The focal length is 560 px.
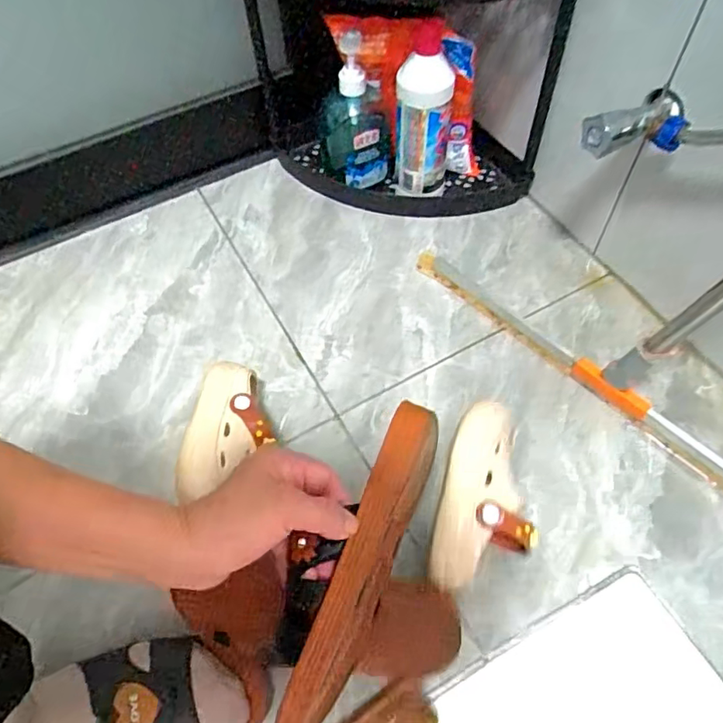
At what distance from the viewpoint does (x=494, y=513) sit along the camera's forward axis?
1.470ft

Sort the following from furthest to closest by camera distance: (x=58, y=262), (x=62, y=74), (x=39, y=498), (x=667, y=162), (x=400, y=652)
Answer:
(x=58, y=262) > (x=62, y=74) > (x=667, y=162) > (x=400, y=652) > (x=39, y=498)

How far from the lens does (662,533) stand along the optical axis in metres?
0.50

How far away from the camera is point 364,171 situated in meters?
0.72

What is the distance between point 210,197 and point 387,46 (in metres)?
0.30

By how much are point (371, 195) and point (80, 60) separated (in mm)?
361

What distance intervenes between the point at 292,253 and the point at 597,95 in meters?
0.39

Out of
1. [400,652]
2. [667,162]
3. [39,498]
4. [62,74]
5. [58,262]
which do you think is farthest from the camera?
[58,262]

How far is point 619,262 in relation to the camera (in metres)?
0.64

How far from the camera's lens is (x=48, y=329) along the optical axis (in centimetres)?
66.0

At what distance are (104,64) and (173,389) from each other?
36.9 centimetres

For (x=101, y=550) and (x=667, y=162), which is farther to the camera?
(x=667, y=162)

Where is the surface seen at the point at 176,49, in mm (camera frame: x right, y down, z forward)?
(-220, -371, 671)

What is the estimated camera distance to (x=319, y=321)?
2.107 ft

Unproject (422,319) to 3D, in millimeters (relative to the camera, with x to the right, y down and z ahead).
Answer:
(69, -47, 636)

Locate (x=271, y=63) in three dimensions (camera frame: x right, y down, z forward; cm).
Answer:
(-11.0, -36.4, 68.9)

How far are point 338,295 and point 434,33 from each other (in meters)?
0.31

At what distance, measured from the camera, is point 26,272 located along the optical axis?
70.1 cm

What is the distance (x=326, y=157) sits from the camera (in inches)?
29.52

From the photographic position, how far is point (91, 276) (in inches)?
27.66

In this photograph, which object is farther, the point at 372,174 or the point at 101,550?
the point at 372,174

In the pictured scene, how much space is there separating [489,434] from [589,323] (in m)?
0.22

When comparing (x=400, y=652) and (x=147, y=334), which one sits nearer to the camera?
(x=400, y=652)
